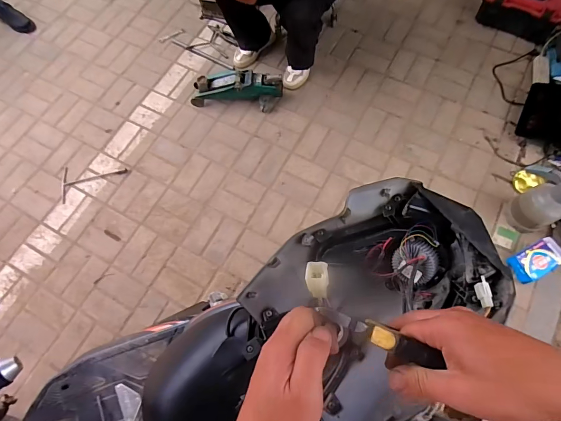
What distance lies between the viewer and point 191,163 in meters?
1.485

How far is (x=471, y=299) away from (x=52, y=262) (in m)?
1.432

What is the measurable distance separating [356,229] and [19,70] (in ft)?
6.189

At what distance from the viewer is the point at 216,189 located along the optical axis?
4.711 feet

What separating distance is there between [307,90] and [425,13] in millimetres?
764

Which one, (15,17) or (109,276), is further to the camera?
(15,17)

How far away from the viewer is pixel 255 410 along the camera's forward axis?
257 mm

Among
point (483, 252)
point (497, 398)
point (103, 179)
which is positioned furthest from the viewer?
point (103, 179)

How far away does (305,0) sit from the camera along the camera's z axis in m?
1.243

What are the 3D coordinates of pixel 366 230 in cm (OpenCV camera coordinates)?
(12.9, 3.0, 50.2)

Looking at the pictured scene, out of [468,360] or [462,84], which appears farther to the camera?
[462,84]

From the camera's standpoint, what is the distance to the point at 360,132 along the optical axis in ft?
4.894

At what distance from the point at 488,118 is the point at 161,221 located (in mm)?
1489

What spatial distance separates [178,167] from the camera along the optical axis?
1.479m

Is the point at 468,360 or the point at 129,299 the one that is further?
the point at 129,299

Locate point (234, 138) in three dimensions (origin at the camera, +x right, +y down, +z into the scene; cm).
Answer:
(-20.0, -31.9, 150.7)

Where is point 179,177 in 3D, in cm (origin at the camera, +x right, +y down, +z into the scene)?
(-43.0, -14.3, 146.3)

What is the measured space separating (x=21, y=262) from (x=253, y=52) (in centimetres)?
131.6

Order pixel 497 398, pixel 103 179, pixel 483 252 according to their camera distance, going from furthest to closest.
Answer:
pixel 103 179 > pixel 483 252 > pixel 497 398

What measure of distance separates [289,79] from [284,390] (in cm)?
151.5

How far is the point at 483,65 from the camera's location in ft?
5.271

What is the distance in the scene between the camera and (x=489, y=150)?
1444 mm

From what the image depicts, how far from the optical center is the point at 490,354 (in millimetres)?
227
